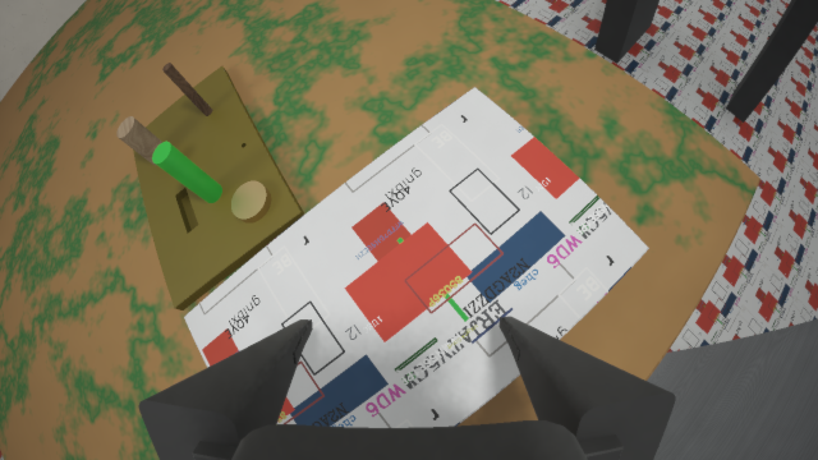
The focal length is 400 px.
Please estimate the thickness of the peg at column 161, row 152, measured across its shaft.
about 1.7cm
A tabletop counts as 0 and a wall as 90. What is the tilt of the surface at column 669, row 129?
about 0°
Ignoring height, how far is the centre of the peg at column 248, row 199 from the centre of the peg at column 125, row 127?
about 13.2cm
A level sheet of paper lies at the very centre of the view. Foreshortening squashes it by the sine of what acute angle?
about 67°
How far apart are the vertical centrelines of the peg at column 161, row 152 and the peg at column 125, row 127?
about 9.1cm
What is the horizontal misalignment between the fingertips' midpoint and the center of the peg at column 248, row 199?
about 15.1cm
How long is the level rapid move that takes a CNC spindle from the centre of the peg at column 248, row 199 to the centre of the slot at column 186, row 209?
about 6.5cm
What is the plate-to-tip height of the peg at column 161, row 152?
about 6.4cm
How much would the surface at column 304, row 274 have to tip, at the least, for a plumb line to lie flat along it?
about 90°
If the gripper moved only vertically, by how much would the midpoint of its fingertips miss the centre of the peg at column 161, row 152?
about 19.0cm
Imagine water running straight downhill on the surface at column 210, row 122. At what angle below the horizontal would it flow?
about 1°
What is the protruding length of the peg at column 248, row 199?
about 0.8cm
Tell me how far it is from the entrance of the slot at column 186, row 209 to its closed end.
about 0.8cm
